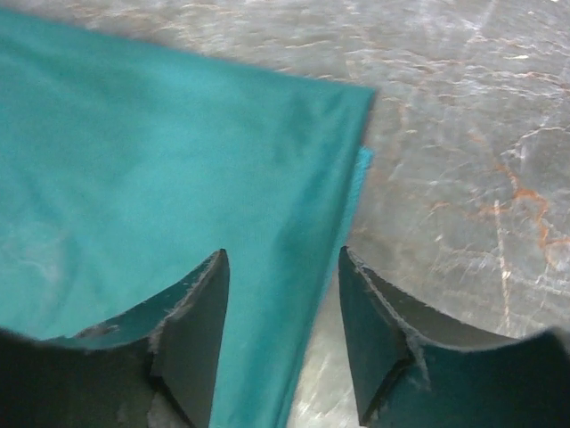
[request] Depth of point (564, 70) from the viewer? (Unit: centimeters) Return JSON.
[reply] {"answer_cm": 17}
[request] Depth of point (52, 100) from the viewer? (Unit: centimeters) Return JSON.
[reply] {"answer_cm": 21}
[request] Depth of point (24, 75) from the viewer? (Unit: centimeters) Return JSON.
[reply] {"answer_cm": 21}
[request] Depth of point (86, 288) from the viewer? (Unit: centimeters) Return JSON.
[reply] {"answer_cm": 21}
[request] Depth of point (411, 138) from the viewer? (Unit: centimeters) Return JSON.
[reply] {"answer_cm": 18}
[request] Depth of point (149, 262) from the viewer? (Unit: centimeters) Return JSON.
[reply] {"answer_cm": 21}
